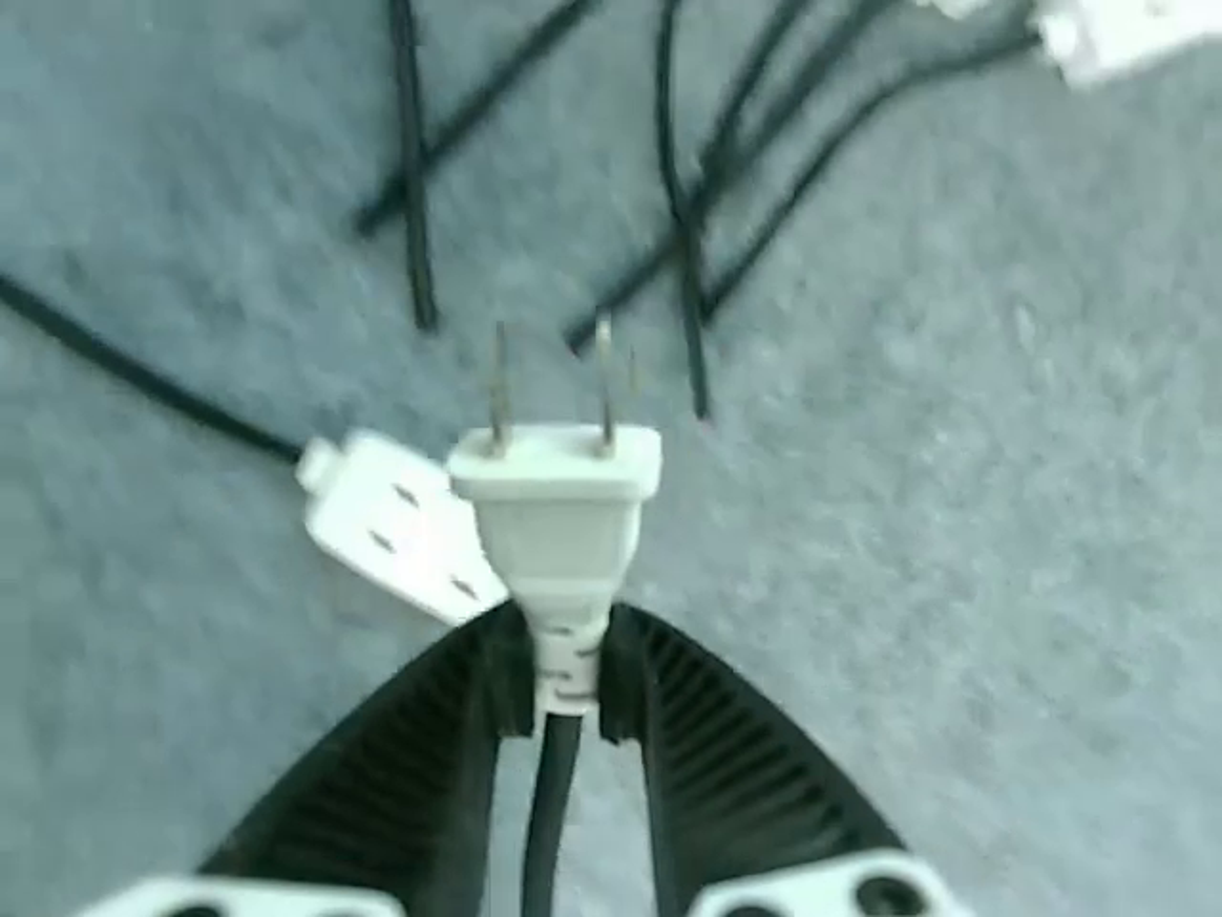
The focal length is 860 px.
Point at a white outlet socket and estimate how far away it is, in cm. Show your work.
Pixel: (390, 522)
Opposite edges: (370, 581), (439, 464)
Size in the image = √((439 - 370)² + (581 - 464)²) = 136 px
True size ≈ 3.2 cm
Depth = focal length · true size / size in the image = 860 · 3.2 / 136 = 20.2 cm
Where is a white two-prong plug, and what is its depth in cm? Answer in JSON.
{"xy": [554, 503], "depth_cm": 10.9}
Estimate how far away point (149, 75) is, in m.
0.208
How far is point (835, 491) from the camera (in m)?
0.233
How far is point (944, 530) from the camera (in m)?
0.237
